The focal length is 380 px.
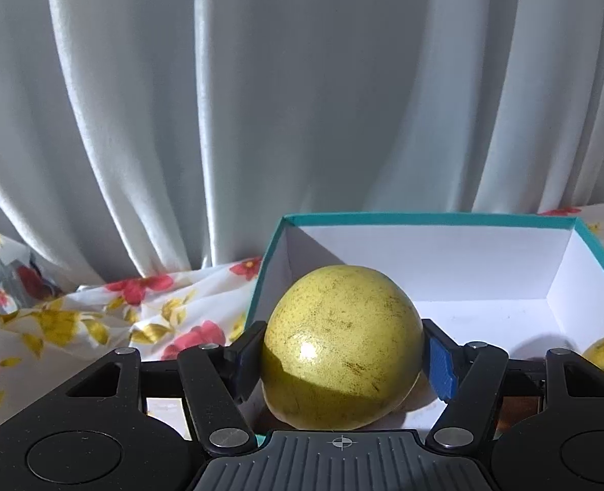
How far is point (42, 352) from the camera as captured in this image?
0.303 m

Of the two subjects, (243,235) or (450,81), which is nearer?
(450,81)

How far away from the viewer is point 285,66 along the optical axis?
0.322 meters

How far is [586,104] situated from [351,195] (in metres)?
0.340

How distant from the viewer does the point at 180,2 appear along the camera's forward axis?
0.893ft

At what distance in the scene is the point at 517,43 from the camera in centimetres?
33.2

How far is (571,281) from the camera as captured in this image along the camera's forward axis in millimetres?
303

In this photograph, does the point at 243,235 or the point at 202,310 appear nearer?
the point at 202,310

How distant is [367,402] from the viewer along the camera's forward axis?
0.107 meters

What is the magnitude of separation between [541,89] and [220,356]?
45.1cm

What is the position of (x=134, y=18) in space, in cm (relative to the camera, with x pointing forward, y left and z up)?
(26.4, 15.0, 19.3)

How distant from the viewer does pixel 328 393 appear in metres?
0.107

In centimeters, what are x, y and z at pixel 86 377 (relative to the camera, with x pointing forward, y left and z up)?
(8.0, 5.4, -3.3)

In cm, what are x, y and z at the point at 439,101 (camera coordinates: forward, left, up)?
(37.7, -14.8, 15.8)

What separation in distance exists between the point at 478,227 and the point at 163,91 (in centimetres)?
31.8

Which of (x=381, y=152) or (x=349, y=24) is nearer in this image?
(x=349, y=24)

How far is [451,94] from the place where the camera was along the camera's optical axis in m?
0.369

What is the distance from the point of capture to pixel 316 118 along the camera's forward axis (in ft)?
1.208

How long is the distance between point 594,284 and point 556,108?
9.50 inches

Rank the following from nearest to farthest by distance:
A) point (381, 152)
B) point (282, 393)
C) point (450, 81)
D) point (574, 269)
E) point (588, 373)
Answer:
1. point (588, 373)
2. point (282, 393)
3. point (574, 269)
4. point (450, 81)
5. point (381, 152)

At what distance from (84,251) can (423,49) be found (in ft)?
1.515

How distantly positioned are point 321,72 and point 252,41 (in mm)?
76

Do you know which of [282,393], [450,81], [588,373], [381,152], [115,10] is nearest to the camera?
[588,373]
